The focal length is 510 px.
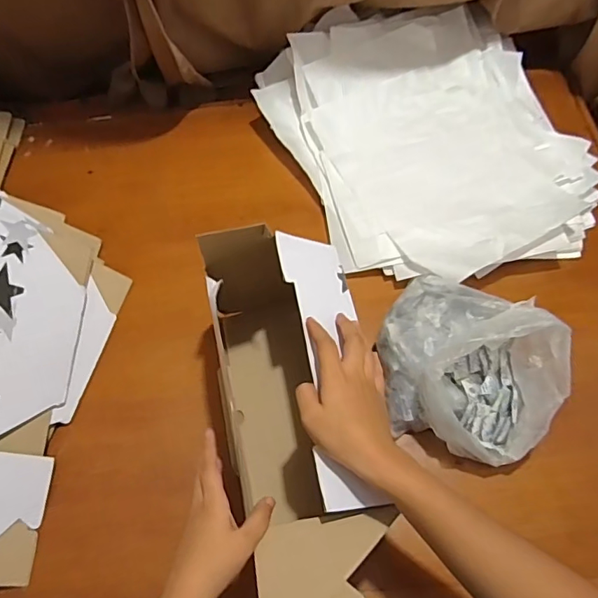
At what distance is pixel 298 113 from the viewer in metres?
0.80

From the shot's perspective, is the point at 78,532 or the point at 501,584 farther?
the point at 78,532

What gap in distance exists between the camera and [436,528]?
1.293 feet

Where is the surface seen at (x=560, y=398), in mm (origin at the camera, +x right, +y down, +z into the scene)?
(265, 105, 548)

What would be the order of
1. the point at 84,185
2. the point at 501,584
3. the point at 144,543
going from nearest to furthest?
the point at 501,584 < the point at 144,543 < the point at 84,185

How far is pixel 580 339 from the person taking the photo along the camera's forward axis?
657 millimetres

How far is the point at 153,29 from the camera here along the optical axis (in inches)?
27.59

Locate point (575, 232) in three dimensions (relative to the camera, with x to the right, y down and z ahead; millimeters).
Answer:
(355, -81, 716)

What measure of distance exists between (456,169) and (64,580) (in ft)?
2.36

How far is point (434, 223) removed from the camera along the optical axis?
27.98 inches

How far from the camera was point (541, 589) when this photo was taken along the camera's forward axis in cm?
36.4

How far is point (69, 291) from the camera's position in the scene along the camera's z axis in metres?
0.63

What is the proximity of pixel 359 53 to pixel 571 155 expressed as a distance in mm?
336

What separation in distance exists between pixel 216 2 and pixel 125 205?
1.040 ft

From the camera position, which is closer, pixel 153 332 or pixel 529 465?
pixel 529 465

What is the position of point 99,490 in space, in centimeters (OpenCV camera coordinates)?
(-23.5, 22.5, 55.8)

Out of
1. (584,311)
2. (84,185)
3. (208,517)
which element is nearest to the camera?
(208,517)

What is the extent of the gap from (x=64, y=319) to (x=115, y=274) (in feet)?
0.35

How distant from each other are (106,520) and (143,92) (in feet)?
2.31

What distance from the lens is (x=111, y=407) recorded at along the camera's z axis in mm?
607

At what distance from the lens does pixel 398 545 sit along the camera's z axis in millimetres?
538

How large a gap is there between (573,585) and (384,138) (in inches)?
24.06

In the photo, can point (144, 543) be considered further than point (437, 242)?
No
